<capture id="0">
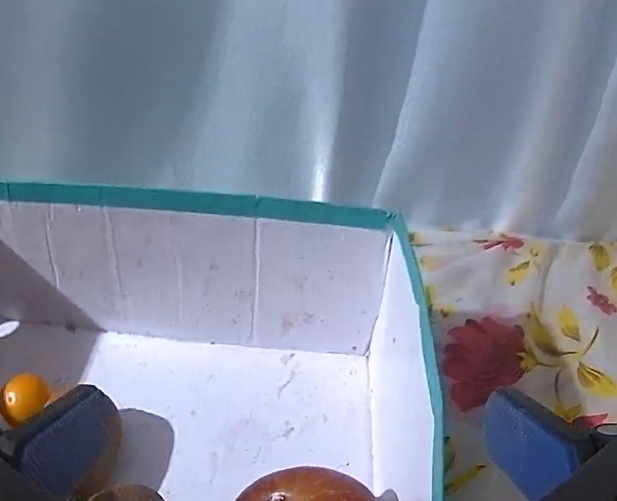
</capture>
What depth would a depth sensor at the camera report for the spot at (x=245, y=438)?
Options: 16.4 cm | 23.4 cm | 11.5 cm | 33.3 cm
33.3 cm
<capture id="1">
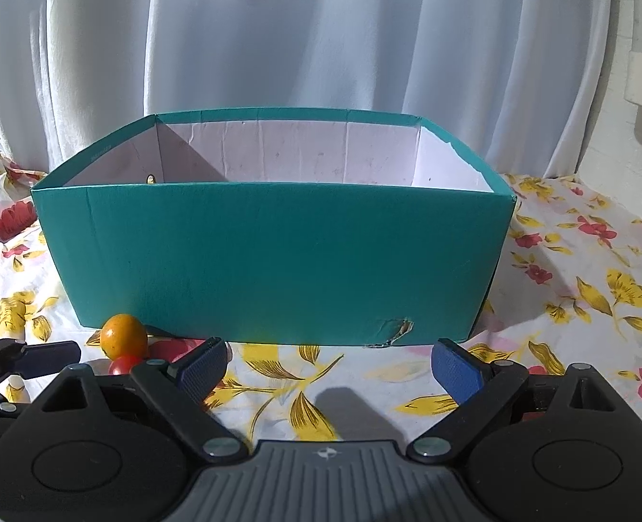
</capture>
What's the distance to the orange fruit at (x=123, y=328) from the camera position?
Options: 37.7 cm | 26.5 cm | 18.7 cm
18.7 cm
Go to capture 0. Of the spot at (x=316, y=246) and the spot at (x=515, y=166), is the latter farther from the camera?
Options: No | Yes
Yes
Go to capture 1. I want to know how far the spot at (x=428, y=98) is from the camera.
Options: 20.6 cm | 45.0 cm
45.0 cm
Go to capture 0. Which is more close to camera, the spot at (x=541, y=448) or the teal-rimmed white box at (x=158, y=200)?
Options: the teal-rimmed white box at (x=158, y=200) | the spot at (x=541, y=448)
the spot at (x=541, y=448)
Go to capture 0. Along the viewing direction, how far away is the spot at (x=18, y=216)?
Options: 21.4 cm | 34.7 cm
34.7 cm
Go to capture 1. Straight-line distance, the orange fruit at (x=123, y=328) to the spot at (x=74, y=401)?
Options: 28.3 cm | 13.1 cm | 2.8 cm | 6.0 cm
13.1 cm
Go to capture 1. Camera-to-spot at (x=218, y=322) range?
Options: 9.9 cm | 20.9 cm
20.9 cm
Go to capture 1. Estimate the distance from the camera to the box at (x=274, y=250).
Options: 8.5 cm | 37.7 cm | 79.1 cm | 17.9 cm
17.9 cm
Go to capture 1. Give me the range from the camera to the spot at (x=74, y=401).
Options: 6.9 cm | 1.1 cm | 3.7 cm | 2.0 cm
6.9 cm
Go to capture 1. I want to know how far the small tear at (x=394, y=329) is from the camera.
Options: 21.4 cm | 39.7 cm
21.4 cm
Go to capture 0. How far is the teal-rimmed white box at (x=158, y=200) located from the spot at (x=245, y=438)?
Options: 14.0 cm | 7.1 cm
14.0 cm
